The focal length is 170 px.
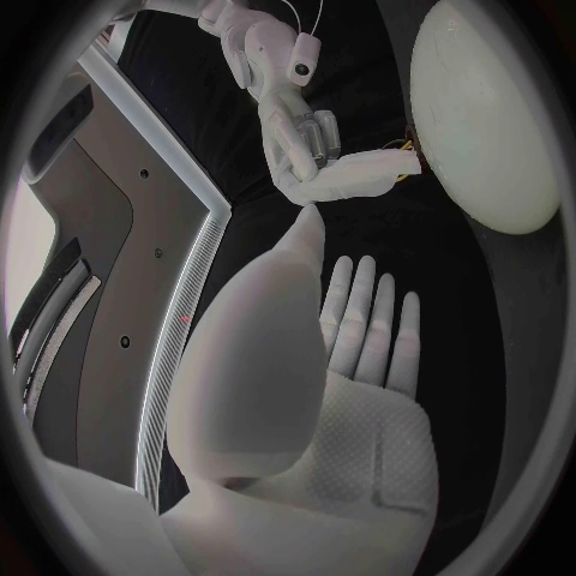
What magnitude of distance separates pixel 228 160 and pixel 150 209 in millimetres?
766

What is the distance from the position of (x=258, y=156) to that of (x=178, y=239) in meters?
0.892

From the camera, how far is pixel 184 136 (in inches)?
42.81

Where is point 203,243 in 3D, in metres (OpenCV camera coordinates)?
(-0.819, -0.347, 1.384)

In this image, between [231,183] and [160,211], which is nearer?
[160,211]

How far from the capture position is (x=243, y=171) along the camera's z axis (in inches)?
51.94

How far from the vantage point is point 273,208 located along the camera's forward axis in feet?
3.906

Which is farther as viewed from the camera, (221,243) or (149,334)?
(221,243)

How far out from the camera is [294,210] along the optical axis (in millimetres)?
1027

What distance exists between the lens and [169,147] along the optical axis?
1.034 metres

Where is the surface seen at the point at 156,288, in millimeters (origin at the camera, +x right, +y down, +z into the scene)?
(-1082, -4, 1059)

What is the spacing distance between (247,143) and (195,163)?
0.610 meters

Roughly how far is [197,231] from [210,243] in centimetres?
16.0

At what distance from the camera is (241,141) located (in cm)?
109.2

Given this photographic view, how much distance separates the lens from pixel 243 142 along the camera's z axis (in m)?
1.101

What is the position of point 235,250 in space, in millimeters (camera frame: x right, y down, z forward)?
(-448, -255, 1275)

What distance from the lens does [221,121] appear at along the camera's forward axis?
3.184ft

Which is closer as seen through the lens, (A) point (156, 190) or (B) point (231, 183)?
(A) point (156, 190)

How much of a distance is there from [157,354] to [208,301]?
0.570 metres

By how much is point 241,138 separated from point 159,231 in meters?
0.909

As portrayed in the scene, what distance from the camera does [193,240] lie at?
4.327ft
